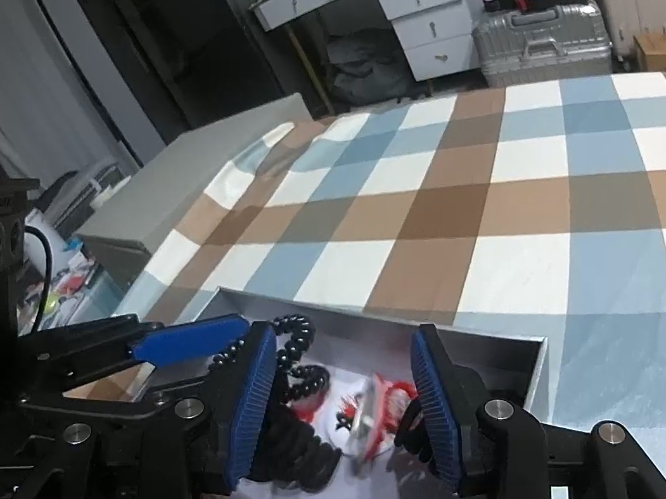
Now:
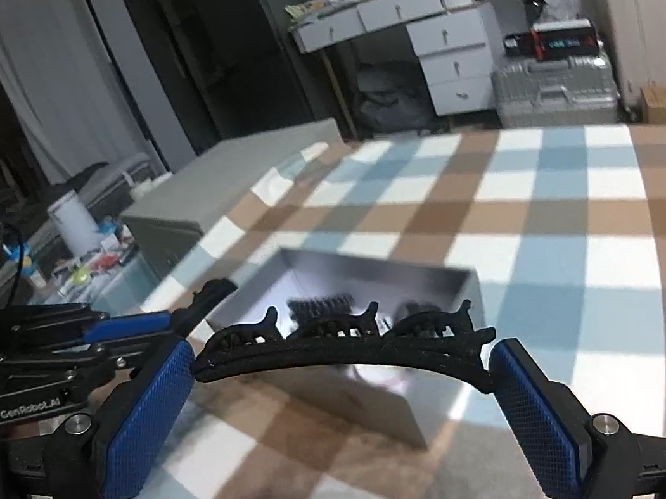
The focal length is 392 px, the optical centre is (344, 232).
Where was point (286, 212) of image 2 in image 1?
[247, 216]
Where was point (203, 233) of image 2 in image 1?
[150, 254]
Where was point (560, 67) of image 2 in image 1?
[547, 17]
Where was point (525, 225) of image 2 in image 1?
[572, 218]
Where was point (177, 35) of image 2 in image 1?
[136, 30]
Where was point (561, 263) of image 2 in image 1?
[636, 276]
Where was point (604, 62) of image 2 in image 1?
[594, 9]
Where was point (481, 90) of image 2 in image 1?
[462, 49]
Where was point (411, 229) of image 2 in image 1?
[411, 232]
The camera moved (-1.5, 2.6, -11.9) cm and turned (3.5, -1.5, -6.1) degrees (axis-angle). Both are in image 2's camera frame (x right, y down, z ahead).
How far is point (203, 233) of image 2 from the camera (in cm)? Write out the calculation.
Match in image 1: (150, 254)
Lens distortion: too large to triangulate
Depth by eye: about 55.0 cm
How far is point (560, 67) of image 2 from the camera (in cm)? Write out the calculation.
Match in image 1: (547, 17)
Lens distortion: too large to triangulate
Depth by eye: about 112.0 cm
